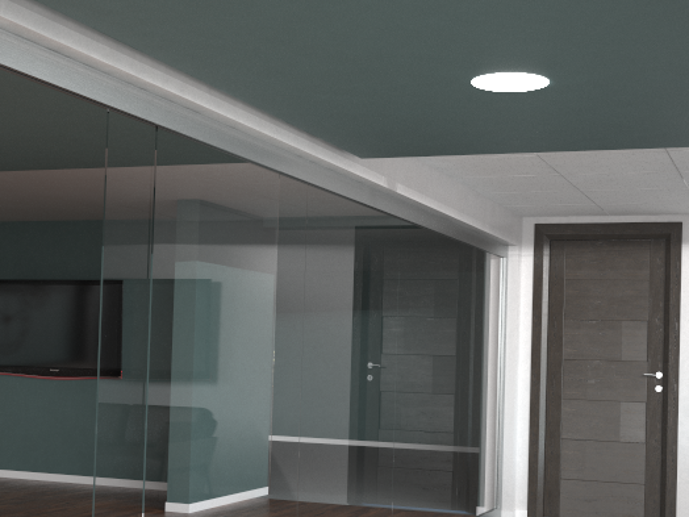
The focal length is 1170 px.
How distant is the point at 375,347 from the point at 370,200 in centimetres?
74

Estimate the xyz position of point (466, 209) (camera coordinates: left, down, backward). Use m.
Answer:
(-0.74, -0.29, -7.09)

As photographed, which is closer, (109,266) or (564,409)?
(109,266)

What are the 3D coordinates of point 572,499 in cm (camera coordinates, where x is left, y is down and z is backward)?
(-164, 173, -829)

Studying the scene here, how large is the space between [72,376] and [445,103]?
6.41 meters

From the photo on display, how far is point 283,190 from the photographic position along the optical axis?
15.7ft

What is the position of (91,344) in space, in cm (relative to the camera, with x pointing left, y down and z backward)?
(211, 71, -969)

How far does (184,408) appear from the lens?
401cm

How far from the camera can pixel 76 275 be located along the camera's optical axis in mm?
9905

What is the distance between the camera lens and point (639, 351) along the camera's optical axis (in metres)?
8.23

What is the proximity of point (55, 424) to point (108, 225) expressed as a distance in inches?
263

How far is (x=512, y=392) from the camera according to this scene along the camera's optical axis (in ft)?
27.4

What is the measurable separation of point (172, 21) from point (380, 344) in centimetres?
300

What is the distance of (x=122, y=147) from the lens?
3.67 m

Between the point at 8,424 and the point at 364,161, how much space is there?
19.0 ft

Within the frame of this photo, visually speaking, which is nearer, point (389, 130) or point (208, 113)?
point (208, 113)

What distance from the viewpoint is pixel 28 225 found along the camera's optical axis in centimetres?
1013

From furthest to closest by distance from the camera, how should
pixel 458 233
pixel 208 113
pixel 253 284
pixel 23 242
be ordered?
pixel 23 242 → pixel 458 233 → pixel 253 284 → pixel 208 113

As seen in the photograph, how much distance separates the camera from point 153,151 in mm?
3842

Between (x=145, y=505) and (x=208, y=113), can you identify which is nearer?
(x=145, y=505)

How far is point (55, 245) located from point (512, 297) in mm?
4035

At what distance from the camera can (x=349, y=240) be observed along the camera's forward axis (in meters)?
5.49

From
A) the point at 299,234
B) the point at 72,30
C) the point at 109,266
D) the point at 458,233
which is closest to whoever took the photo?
the point at 72,30
